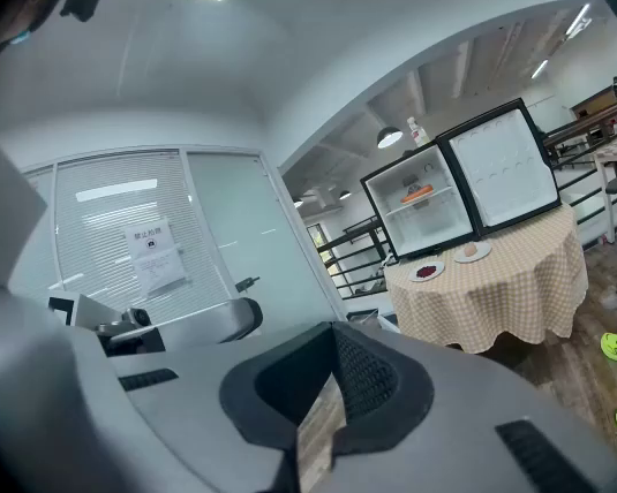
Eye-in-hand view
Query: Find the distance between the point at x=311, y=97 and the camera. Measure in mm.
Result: Its depth is about 1635 mm.
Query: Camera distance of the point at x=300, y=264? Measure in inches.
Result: About 79.3 in from the camera.
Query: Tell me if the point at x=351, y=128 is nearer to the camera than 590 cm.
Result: Yes.
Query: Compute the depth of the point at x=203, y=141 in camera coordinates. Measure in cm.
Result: Its depth is about 159.0 cm.
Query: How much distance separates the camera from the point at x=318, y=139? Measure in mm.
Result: It's about 1886 mm away.
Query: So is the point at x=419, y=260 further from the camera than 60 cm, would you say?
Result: Yes.
